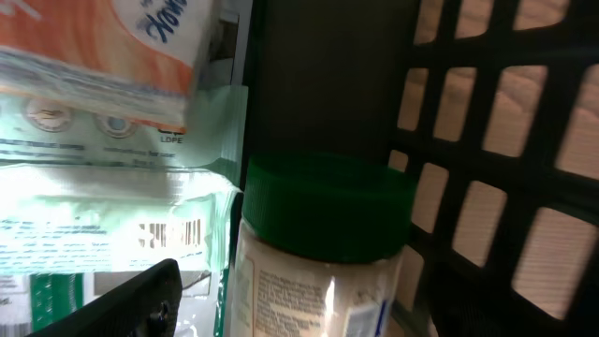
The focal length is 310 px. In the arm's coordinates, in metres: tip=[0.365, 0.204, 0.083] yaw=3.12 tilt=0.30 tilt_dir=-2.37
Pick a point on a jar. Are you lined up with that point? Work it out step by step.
Jar: at (325, 225)
Where the gripper would land: (297, 273)
Offset right in the picture ≈ 0.009 m
Offset up in the picture ≈ 0.016 m
Picture right, in the arm's axes = (cos(yaw), sin(yaw)) = (cos(3.12), sin(3.12)) = (-1.000, 0.022)
Picture up, in the arm's axes = (-sin(yaw), cos(yaw)) = (-0.022, -1.000)
Move = offset right × picture right + offset up × picture up = 0.009 × (-1.000, 0.022) + 0.016 × (-0.022, -1.000) = (-0.009, -0.016) m
New position = tip + move = (0.365, 0.204) + (-0.009, -0.016) = (0.356, 0.188) m
Distance to move = √((-0.009)² + (-0.016)²) = 0.018 m
Lined up (within 0.02 m)? 0.018 < 0.02, so yes
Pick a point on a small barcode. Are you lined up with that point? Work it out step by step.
Small barcode: at (362, 319)
Where the gripper would land: (297, 273)
Offset right in the picture ≈ 0.023 m
Offset up in the picture ≈ -0.019 m
Picture right, in the arm's axes = (cos(yaw), sin(yaw)) = (cos(3.12), sin(3.12)) = (-1.000, 0.022)
Picture up, in the arm's axes = (-sin(yaw), cos(yaw)) = (-0.022, -1.000)
Move = offset right × picture right + offset up × picture up = 0.023 × (-1.000, 0.022) + (-0.019) × (-0.022, -1.000) = (-0.023, 0.020) m
New position = tip + move = (0.365, 0.204) + (-0.023, 0.020) = (0.342, 0.224) m
Distance to move = √((-0.023)² + 0.020²) = 0.030 m
Lined up (within 0.02 m)? 0.030 ≥ 0.02, so no
